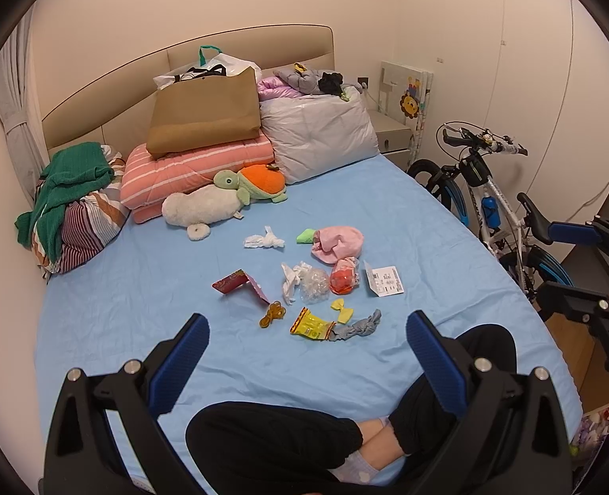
- What's the 3D distance point (454,226) to point (444,111) in cm? Round it. Return JSON.
- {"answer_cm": 92}
- dist point (147,277) to point (498,137) in cm? Round it. Return JSON.
- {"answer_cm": 139}
- Please report the distance between the lens and point (242,187). Measure in cm. Round it. Return JSON.
- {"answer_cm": 78}
- Point (147,277) and point (157,372): which one is nearer to the camera? Return JSON.
- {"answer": "point (157,372)"}
- Would you say point (252,90) is behind point (444,111), depth-wise, from the camera's view? Return JSON.
- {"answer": false}
